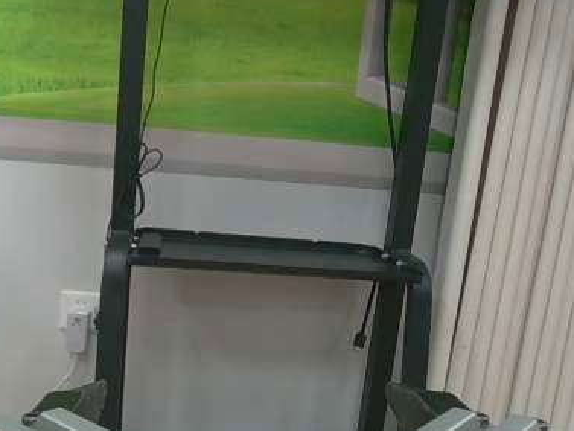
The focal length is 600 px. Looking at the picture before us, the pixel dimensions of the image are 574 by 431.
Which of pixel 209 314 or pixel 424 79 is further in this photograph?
pixel 209 314

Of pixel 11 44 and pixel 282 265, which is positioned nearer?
pixel 282 265

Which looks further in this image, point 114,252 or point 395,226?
point 395,226

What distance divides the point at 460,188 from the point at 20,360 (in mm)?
944

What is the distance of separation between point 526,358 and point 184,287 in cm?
68.4

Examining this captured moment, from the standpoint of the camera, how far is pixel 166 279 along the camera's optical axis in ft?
3.97

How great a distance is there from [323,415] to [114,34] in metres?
0.90

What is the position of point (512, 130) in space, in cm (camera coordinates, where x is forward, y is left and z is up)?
(112.4, -39.7, 15.0)

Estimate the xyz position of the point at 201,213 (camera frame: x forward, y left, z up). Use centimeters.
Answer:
(120.3, 17.4, 0.2)

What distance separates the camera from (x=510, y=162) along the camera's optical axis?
112.8 cm

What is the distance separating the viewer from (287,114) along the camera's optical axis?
120.0 cm

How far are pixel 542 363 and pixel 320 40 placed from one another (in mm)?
758

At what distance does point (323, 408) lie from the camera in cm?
130.5

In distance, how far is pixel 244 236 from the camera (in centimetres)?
114.6

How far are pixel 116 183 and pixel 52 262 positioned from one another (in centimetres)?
27.1

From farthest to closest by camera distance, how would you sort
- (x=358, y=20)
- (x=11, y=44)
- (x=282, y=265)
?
1. (x=358, y=20)
2. (x=11, y=44)
3. (x=282, y=265)

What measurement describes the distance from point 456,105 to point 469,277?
0.35 metres

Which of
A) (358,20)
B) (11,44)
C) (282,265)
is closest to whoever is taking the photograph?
(282,265)

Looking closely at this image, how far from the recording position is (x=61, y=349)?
1193 mm

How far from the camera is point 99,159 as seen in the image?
1152 millimetres

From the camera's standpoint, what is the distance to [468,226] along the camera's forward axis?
1.15 metres

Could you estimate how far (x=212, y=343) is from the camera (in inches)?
48.98

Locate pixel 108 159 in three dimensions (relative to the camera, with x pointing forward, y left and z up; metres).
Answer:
(1.152, 0.351, 0.111)
